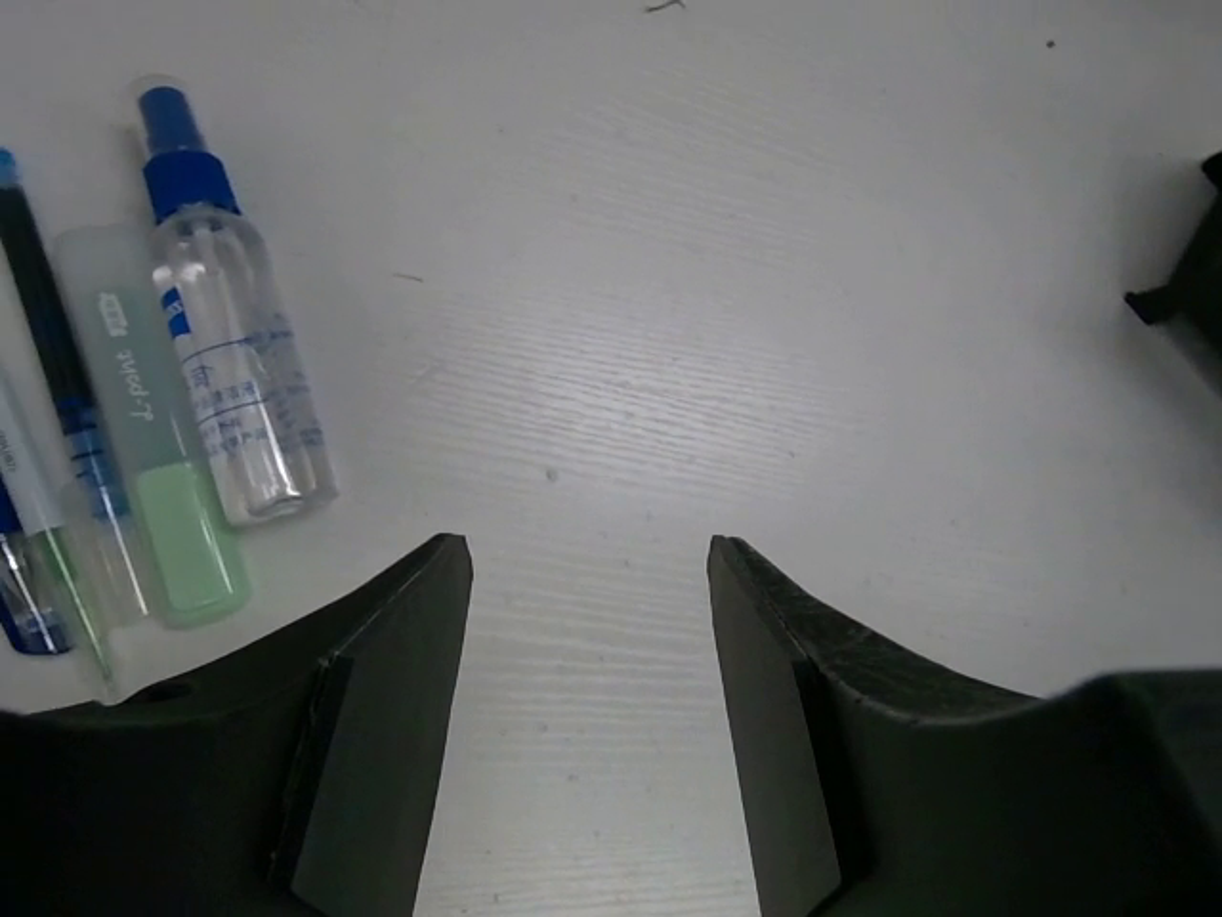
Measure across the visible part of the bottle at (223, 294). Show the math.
Real size ~ 2.9 cm
Edge pixels: (165, 312), (271, 281)
Size in pixels = sqrt((271 - 165)**2 + (312 - 281)**2) = 110 px
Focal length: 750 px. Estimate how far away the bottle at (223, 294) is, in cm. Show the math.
Distance = focal length * real size / size in pixels = 750 * 2.9 / 110 = 19.8 cm
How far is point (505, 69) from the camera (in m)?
0.270
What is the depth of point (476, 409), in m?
0.254
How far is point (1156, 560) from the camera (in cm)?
34.8
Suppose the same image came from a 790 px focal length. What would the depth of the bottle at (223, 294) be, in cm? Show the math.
Distance = focal length * real size / size in pixels = 790 * 2.9 / 110 = 20.8 cm
